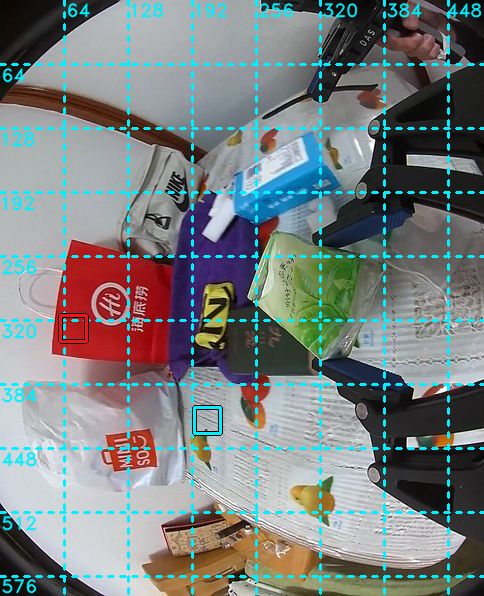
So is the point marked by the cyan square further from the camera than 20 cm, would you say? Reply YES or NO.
YES

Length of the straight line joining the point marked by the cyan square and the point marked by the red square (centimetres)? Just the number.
30.4

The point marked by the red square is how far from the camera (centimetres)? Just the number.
32.2

